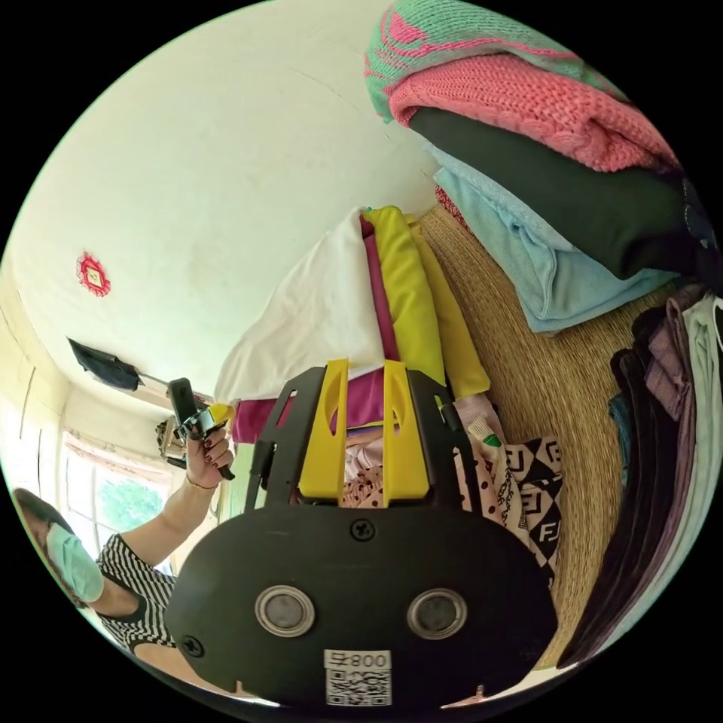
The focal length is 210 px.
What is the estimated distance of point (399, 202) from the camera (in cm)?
44.1

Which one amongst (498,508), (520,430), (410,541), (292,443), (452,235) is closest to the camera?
(410,541)

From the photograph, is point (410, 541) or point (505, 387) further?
point (505, 387)

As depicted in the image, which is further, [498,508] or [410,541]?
[498,508]

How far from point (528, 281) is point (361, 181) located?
1.464 ft

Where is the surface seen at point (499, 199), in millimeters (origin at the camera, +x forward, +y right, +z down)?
(170, 154, -194)

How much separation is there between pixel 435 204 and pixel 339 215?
0.839 feet

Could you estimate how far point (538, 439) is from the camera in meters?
0.162

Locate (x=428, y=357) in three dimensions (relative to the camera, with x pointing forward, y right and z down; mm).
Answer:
(180, 54, -9)

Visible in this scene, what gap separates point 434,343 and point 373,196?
1.551 ft

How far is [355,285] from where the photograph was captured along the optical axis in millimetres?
223

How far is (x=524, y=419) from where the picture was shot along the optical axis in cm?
21.8

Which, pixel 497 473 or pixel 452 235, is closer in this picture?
pixel 497 473

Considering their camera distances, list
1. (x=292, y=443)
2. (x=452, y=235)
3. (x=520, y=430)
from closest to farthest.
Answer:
(x=292, y=443) → (x=520, y=430) → (x=452, y=235)

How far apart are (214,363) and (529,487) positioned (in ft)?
4.838

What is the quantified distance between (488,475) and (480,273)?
31.8 cm

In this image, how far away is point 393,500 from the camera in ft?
0.197

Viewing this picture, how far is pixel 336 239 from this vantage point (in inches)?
11.41

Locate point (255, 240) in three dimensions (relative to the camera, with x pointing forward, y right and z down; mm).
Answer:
(508, -324, -372)

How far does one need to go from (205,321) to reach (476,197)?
1056 millimetres

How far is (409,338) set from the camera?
0.613 ft

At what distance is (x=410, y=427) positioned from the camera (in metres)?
0.080

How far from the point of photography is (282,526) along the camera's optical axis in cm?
4.4
